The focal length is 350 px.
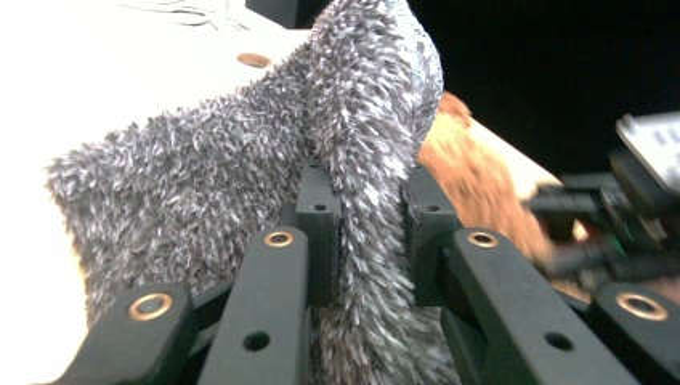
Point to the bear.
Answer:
[472, 169]

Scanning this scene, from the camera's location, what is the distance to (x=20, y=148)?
25.9 cm

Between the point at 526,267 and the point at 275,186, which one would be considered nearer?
the point at 526,267

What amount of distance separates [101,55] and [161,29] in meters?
0.104

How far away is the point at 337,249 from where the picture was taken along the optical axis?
0.289 feet

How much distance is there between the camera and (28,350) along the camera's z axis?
17.5 centimetres

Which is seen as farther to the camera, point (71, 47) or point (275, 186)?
point (71, 47)

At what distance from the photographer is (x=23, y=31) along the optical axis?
365 millimetres

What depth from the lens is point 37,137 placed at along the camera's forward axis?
0.271m

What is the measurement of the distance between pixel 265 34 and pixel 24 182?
39.1 centimetres

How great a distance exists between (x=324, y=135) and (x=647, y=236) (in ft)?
0.767

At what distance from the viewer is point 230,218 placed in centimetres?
14.3

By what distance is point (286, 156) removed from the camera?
0.477 feet

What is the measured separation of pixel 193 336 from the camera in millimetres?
61

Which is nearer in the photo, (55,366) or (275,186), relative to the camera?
(275,186)

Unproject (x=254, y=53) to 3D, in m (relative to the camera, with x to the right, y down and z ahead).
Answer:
(-0.118, -0.191, 0.477)

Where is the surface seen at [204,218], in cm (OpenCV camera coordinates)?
(-5.6, 1.1, 14.4)
